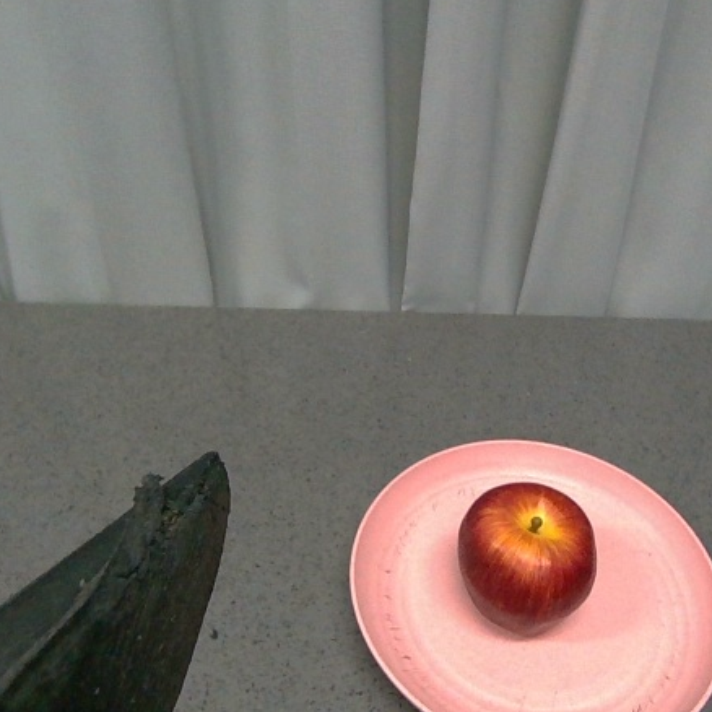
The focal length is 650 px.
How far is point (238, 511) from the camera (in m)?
0.455
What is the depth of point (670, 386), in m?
0.620
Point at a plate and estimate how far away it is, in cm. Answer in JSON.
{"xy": [626, 667], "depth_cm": 36.6}
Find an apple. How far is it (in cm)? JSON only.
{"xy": [525, 551], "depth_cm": 35.3}
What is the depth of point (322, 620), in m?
0.388
